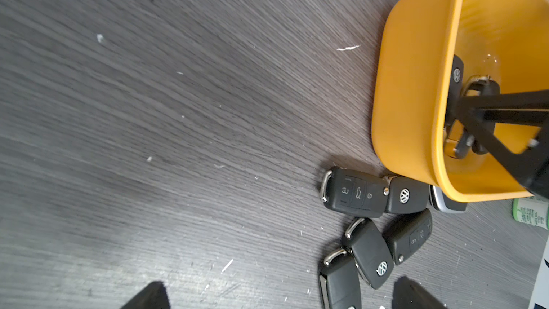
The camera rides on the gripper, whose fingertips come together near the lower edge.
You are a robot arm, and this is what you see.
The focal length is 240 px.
How far laterally do the gripper fingers have to travel to be aligned with the yellow box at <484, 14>, in inches? No need to be exact. -> Something like 8 inches right.
For the black car key at <364, 242>, what's the left/right correction for the gripper, in inches? No need to be exact. -> Estimate: 3 inches right.
How far forward along the approach axis does the yellow box sit relative to the gripper's fingertips, in inches? No need to be exact. -> 8 inches from the fingertips.
Camera-to-black car key at <364, 242> range, in inches? No need to be exact. -> Maybe 8 inches.
